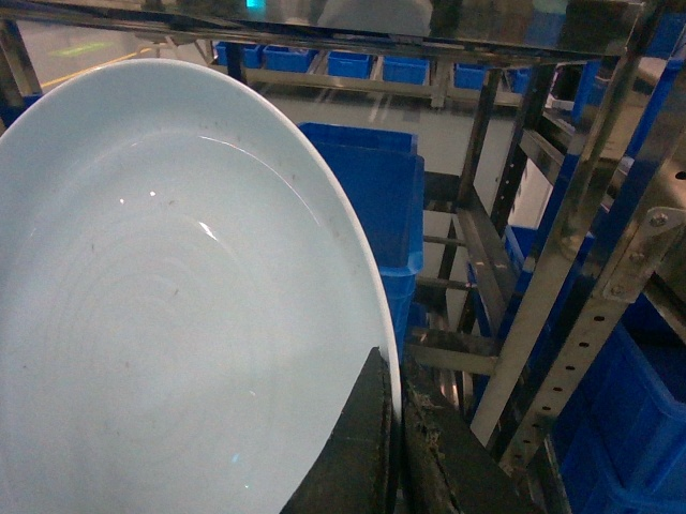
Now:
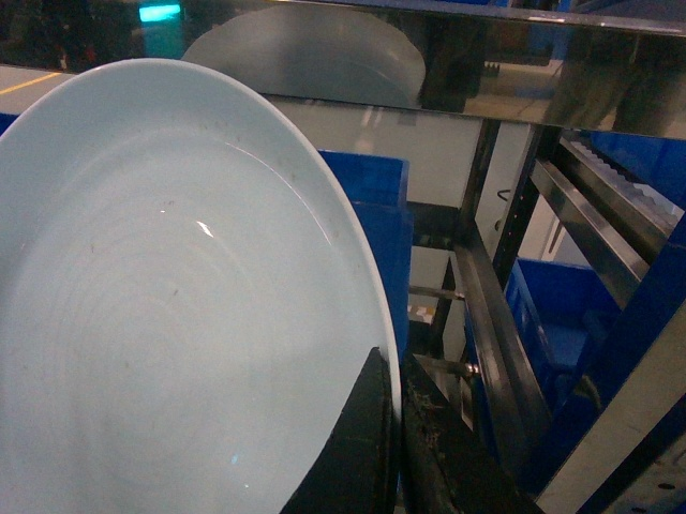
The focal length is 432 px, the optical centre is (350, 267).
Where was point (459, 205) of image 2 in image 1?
[460, 172]
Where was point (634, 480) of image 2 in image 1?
[579, 315]
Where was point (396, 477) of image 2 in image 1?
on the gripper
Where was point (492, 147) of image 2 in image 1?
[488, 122]
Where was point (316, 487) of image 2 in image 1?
on the gripper
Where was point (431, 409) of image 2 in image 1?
on the gripper
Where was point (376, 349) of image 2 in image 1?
on the gripper
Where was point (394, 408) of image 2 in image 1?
on the gripper
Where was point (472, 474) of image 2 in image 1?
on the gripper
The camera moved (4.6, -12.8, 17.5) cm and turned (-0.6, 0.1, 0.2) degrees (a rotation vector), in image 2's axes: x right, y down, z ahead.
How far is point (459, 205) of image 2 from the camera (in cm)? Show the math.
Same point in image 1: (460, 172)
Lens distortion: small
Corrected for the turn = (460, 172) rotated by (0.6, -0.1, -0.2) degrees = (459, 167)
Shift in y = 167 - 205 = -38 px
Pixels from centre = 167 - 267 = -100 px
Depth = (focal length * move down - pixels from centre * move ahead) / shift = (432 * (-12.8) - (-100) * 17.5) / (-38) = (-5529.6 - (-1750)) / (-38) = -3779.6 / (-38) = 99.5 cm
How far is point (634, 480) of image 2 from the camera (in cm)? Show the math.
Same point in image 1: (579, 315)
Lens distortion: small
Corrected for the turn = (579, 315) rotated by (0.6, -0.1, -0.2) degrees = (578, 310)
Shift in y = 310 - 480 = -170 px
Pixels from centre = 310 - 267 = 43 px
Depth = (focal length * move down - pixels from centre * move ahead) / shift = (432 * (-12.8) - 43 * 17.5) / (-170) = (-5529.6 - 752.5) / (-170) = -6282.1 / (-170) = 37.0 cm
